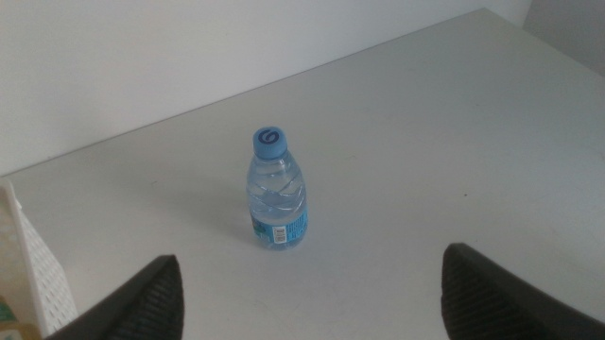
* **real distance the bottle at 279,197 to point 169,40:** 12 inches
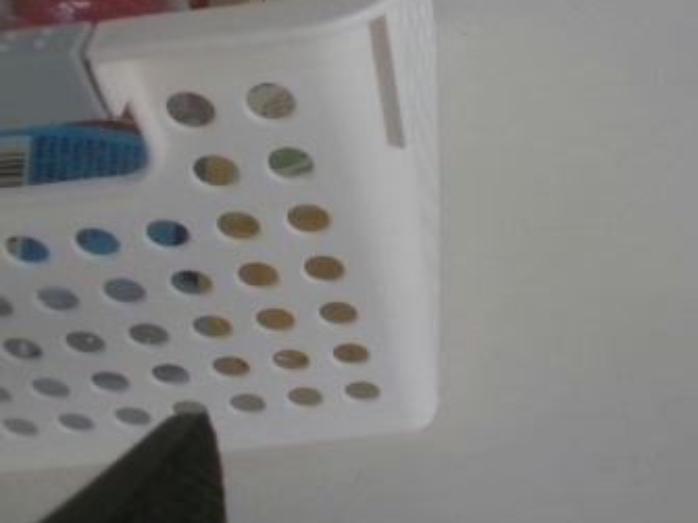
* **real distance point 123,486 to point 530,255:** 9 inches
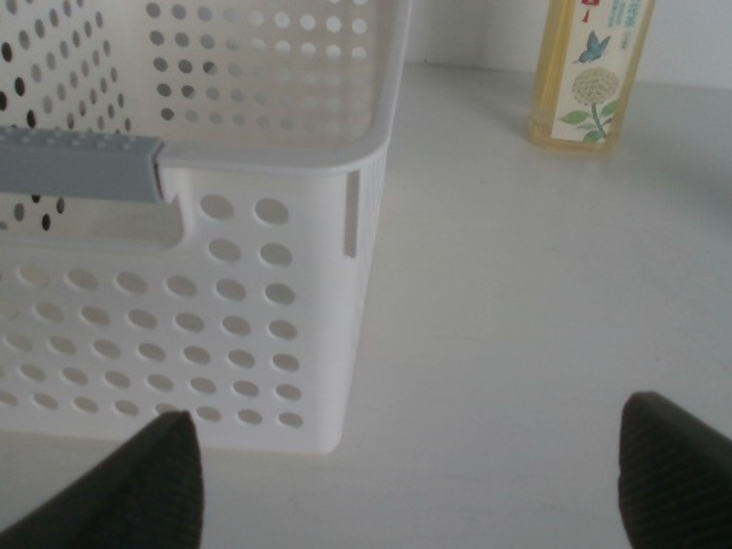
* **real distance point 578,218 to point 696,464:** 13 inches
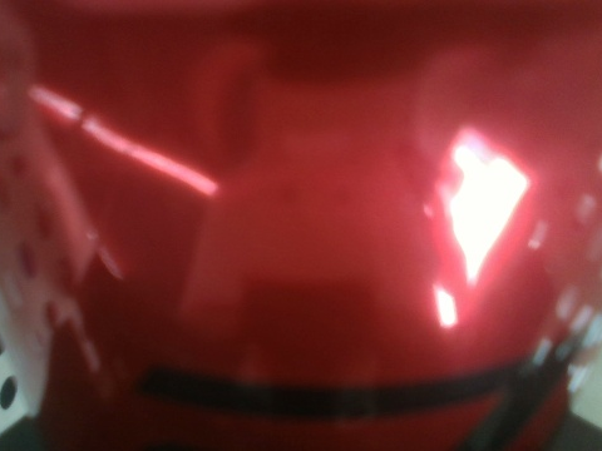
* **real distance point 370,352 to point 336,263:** 2 inches
